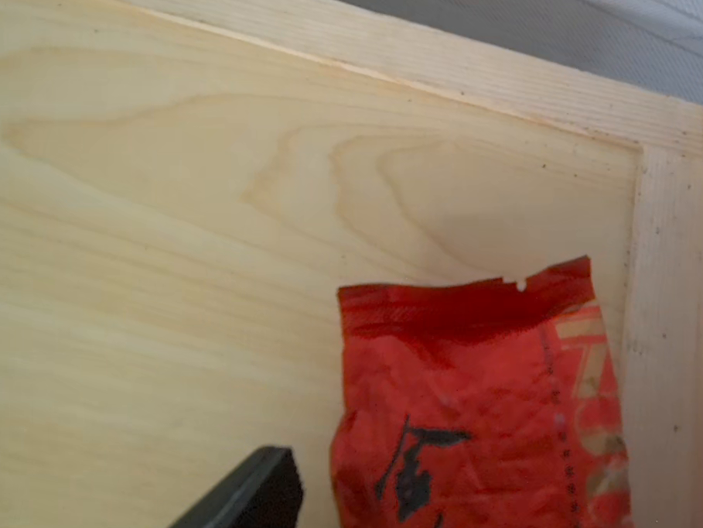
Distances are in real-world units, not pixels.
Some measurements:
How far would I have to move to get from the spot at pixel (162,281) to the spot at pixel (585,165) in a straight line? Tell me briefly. Around 110 millimetres.
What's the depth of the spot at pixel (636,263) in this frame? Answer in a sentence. The depth is 124 millimetres.
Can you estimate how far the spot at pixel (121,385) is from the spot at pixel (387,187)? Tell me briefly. Approximately 69 millimetres.
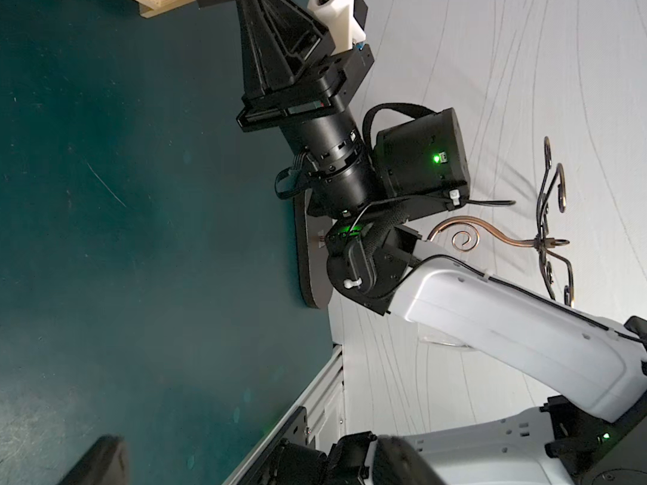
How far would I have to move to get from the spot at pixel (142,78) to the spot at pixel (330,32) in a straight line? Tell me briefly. Around 162 millimetres.
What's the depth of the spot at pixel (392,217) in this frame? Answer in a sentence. The depth is 335 millimetres.
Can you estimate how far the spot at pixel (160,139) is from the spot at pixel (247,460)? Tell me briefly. Approximately 371 millimetres.
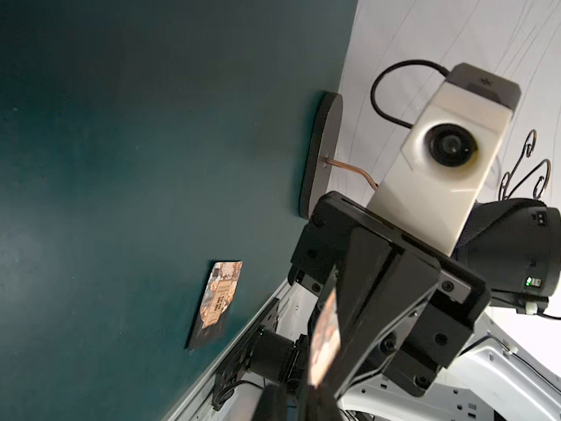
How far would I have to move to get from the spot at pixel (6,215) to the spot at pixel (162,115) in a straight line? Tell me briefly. Around 105 millimetres.
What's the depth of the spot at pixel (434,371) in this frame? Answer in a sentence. The depth is 193 millimetres.
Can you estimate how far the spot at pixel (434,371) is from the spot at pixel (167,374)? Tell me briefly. Approximately 251 millimetres.
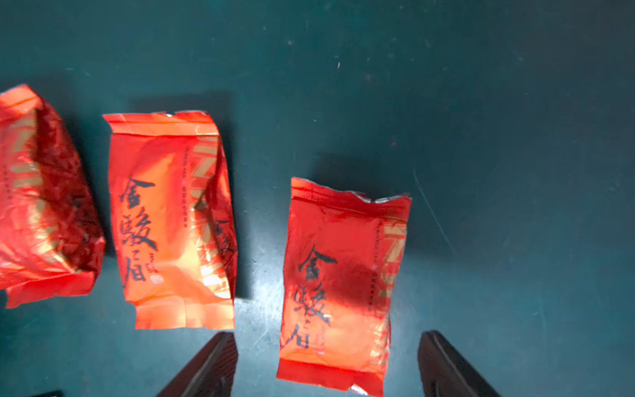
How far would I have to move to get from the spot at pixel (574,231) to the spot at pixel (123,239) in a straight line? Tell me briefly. Around 227 millimetres.
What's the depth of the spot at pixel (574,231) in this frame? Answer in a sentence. The depth is 129 millimetres.
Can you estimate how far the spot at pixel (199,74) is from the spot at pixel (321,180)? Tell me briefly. Approximately 82 millimetres.
